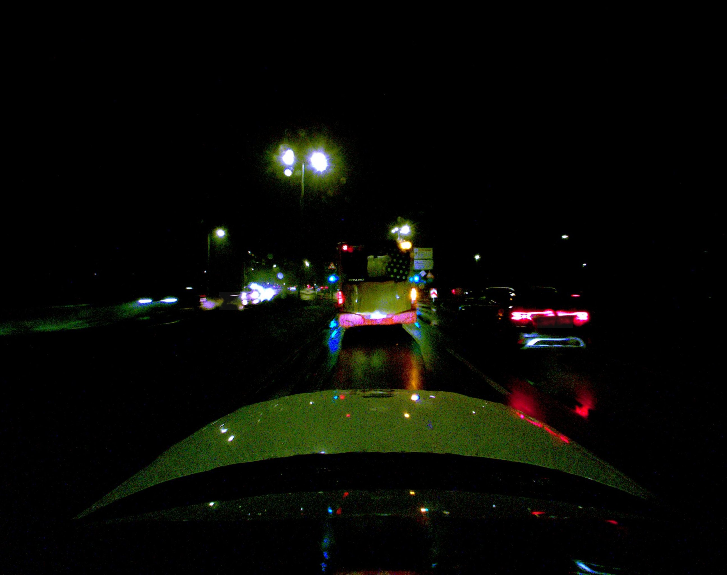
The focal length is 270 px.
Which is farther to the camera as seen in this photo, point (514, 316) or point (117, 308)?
point (117, 308)

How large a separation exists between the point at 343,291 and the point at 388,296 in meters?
1.37

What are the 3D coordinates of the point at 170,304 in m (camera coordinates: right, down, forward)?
(-12.74, 1.19, 17.48)

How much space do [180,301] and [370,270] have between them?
1595 centimetres

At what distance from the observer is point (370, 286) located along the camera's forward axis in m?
8.21

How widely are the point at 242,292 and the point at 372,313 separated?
33340mm

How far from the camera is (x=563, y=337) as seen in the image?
528 cm

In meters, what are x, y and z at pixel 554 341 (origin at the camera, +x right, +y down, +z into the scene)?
(3.57, 1.06, 5.24)

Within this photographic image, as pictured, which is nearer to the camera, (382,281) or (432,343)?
(432,343)

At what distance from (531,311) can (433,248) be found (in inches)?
1029

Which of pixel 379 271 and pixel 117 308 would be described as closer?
pixel 379 271

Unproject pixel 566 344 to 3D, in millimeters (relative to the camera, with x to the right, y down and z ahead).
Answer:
(3802, 1110, 5217)

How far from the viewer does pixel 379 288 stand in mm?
8209

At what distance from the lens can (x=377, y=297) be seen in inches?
324

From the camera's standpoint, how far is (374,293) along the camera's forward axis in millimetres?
8215

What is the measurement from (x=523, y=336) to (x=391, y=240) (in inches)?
175

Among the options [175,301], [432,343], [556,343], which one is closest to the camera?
[556,343]

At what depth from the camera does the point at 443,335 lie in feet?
27.5

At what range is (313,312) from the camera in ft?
48.4

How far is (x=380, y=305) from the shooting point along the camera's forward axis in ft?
27.0

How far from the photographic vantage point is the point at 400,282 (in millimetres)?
8250

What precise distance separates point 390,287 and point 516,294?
3.47m

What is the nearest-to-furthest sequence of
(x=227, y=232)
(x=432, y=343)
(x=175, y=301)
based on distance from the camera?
(x=432, y=343) < (x=175, y=301) < (x=227, y=232)
